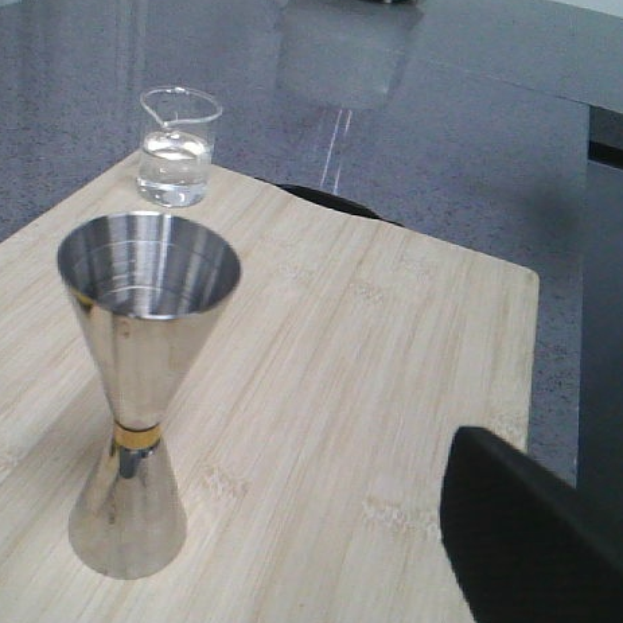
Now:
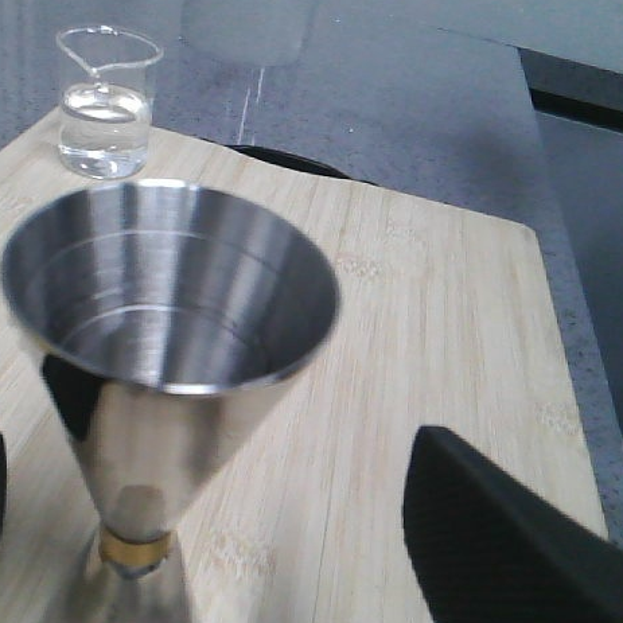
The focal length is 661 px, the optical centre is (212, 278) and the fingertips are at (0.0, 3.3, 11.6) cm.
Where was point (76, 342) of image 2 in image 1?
[100, 302]
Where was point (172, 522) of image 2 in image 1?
[157, 417]
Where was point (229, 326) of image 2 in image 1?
[186, 296]
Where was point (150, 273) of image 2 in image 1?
[143, 266]
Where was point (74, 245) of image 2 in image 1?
[102, 246]
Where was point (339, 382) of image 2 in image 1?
[326, 377]
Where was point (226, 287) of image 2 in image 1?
[190, 275]
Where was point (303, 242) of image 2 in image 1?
[231, 250]
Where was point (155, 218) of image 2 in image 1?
[145, 233]
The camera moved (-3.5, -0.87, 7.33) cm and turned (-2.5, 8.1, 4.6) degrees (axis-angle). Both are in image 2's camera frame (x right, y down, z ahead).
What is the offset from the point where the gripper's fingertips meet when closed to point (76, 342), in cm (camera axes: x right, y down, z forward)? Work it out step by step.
Match in image 1: (100, 302)
Lens distortion: small
Without the rotation = (100, 302) rotated by (2.5, -8.1, -4.6) degrees = (2, 287)
Shift in x = 2 - 76 = -74 px
Pixels from centre = 2 - 212 = -210 px
Depth = (focal length × move right - pixels from centre × move ahead) / shift = (661 × (-3.5) - (-210) × 7.33) / (-74) = (-2313.5 - (-1539.3)) / (-74) = -774.2 / (-74) = 10.5 cm
Right of the camera = (x - centre x) × depth / focal length = (76 - 212) × 10.5 / 661 = -2.2 cm
Down from the camera = (y - centre y) × depth / focal length = (342 - 278) × 10.5 / 661 = 1.0 cm
From the fingertips = (right, down, depth) - fingertips = (-2.2, 1.0, 10.5) - (0.0, 3.3, 11.6) = (-2.2, -2.3, -1.1) cm
Between the fingers? no
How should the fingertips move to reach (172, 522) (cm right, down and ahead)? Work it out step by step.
Match in image 1: (157, 417)
Lens distortion: small
Without the rotation = (157, 417) rotated by (2.5, -8.1, -4.6) degrees = (73, 397)
Shift in y = 397 - 522 = -125 px
Pixels from centre = 397 - 278 = 119 px
Depth = (focal length × move down - pixels from centre × move ahead) / shift = (661 × (-0.87) - 119 × 7.33) / (-125) = (-575.07 - 872.27) / (-125) = -1447.34 / (-125) = 11.6 cm
Right of the camera = (x - centre x) × depth / focal length = (172 - 212) × 11.6 / 661 = -0.7 cm
Down from the camera = (y - centre y) × depth / focal length = (522 - 278) × 11.6 / 661 = 4.3 cm
From the fingertips = (right, down, depth) - fingertips = (-0.7, 4.3, 11.6) - (0.0, 3.3, 11.6) = (-0.7, 1.0, 0.0) cm
Between the fingers? yes
